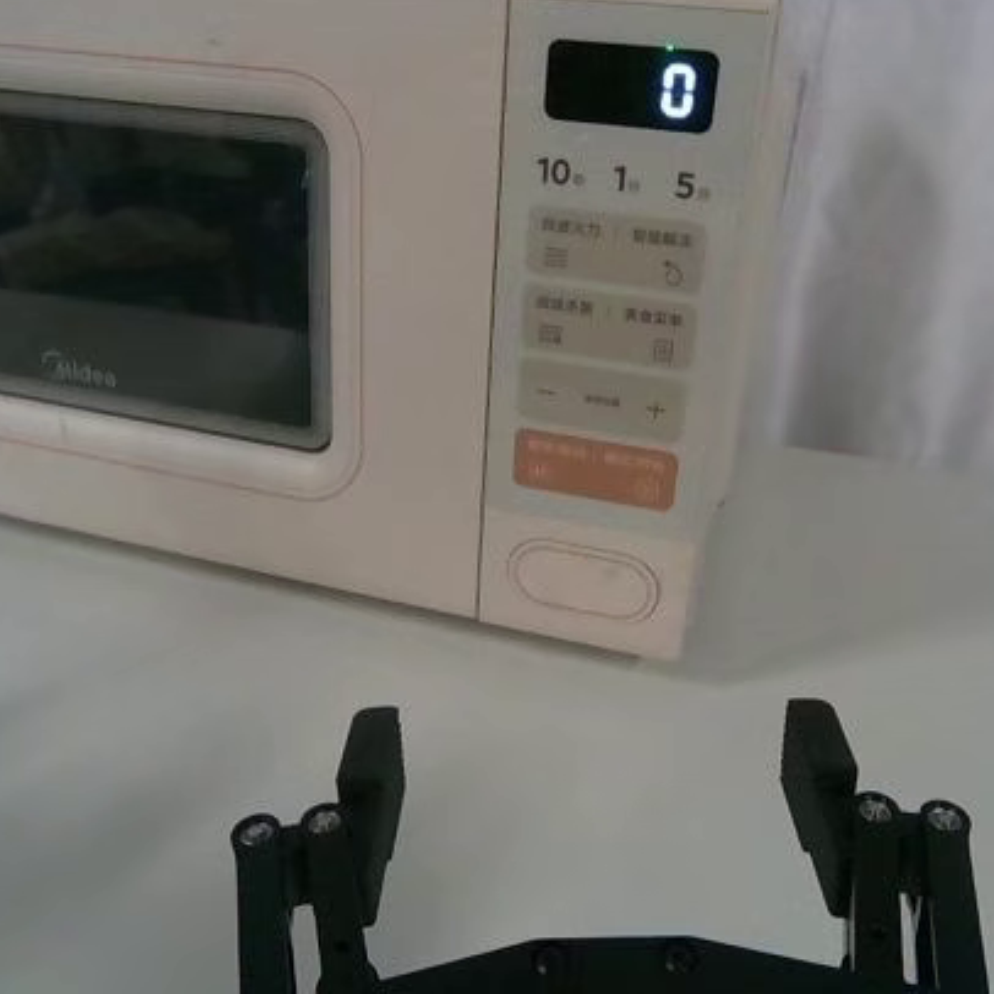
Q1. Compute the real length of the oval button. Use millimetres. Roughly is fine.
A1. About 58 millimetres, I think.

